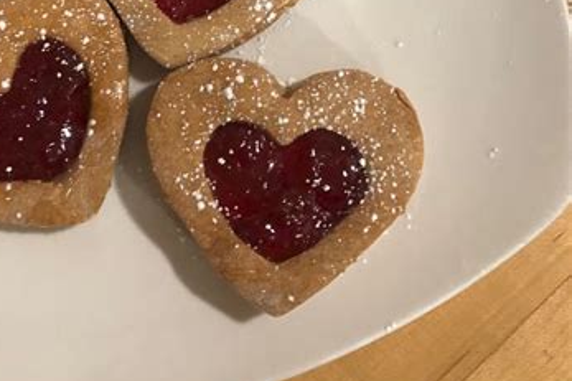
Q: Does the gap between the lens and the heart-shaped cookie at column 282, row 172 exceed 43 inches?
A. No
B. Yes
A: A
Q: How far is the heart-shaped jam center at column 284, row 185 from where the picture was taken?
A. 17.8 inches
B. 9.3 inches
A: A
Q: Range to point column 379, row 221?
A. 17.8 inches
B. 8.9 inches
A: A
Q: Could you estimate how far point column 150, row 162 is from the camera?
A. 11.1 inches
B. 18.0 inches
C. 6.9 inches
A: B
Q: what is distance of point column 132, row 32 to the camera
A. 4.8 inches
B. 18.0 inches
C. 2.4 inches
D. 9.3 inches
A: B
